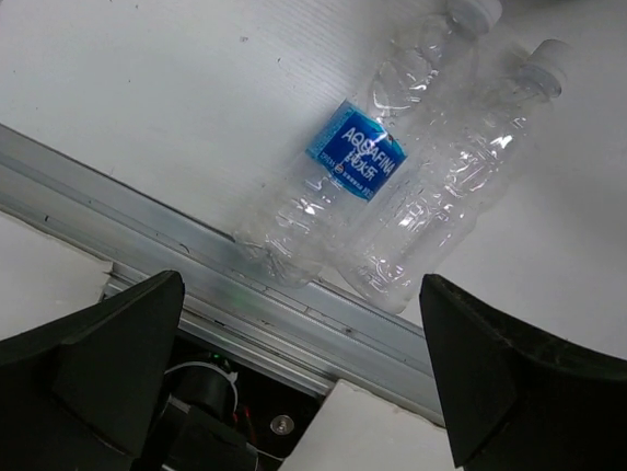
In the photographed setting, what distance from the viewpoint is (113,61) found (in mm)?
299

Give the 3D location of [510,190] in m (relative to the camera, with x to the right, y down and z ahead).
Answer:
(0.154, -0.036, 0.334)

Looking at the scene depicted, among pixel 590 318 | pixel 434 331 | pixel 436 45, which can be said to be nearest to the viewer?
pixel 434 331

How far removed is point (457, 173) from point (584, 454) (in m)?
0.24

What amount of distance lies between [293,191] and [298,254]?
0.05 m

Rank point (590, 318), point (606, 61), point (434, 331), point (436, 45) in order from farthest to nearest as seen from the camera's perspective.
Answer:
point (590, 318)
point (606, 61)
point (436, 45)
point (434, 331)

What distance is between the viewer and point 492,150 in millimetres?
278

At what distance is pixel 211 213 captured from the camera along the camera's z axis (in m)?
0.33

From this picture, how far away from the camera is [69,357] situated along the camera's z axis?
0.271 feet

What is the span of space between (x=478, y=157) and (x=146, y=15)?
0.803 feet

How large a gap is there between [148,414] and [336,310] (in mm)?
245

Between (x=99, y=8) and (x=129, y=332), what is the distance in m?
0.27

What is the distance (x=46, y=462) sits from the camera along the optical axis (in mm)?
77

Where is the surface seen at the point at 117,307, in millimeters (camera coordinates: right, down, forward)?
(-49, 18, 107)

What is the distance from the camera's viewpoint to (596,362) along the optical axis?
0.07 m

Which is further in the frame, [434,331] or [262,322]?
[262,322]

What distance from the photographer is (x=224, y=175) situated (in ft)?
1.06

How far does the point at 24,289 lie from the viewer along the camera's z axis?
0.33 meters

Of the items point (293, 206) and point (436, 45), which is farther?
point (293, 206)

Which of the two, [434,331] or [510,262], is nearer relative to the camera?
[434,331]

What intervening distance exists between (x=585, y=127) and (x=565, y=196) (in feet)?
0.18

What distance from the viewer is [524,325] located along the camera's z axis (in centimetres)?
9.6

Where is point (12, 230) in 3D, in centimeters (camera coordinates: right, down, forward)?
(-22.5, -0.4, 31.8)
